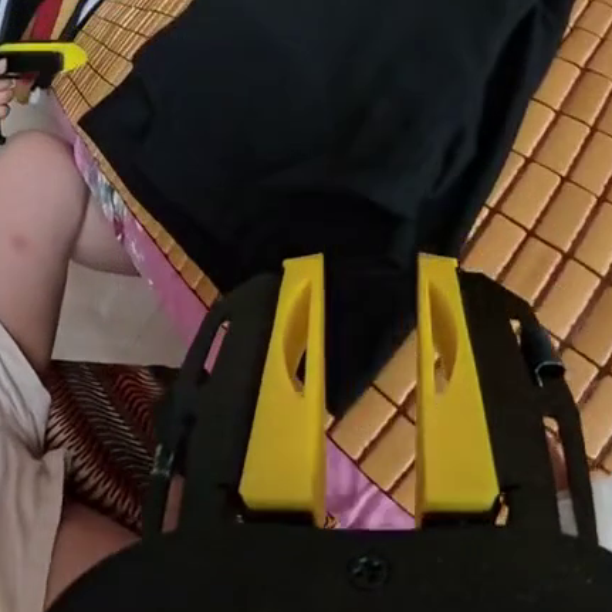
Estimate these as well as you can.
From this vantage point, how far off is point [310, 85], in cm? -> ~29.2 cm
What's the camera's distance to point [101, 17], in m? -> ~0.651 m
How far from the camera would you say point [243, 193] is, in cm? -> ~30.7 cm
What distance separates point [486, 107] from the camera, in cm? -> ~22.3 cm
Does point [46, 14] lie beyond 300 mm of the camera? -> yes
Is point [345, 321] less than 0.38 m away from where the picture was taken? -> yes
